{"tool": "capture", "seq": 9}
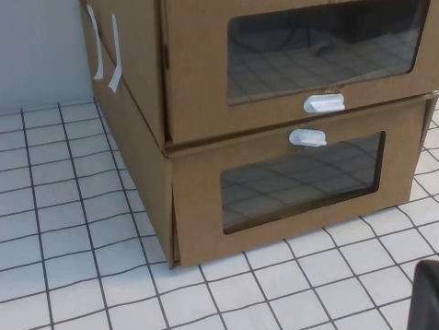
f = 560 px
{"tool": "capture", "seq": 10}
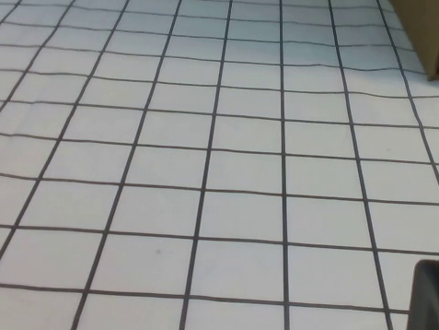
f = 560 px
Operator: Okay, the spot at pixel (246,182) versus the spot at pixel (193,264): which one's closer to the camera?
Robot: spot at pixel (193,264)
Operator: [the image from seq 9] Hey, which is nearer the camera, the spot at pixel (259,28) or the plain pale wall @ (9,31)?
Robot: spot at pixel (259,28)
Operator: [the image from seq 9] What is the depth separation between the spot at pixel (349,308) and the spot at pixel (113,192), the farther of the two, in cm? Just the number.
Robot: 12.6
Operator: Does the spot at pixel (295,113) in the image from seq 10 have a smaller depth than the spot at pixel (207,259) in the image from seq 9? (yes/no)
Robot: Yes
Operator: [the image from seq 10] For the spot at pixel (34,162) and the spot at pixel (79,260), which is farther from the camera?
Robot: spot at pixel (34,162)
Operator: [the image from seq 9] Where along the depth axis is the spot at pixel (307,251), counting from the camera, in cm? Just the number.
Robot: 56.5
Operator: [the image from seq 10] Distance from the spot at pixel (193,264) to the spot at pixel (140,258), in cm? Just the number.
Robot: 2.7
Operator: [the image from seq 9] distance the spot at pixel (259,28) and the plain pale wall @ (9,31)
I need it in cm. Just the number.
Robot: 40.3
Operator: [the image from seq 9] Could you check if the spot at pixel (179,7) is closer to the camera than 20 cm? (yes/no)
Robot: No
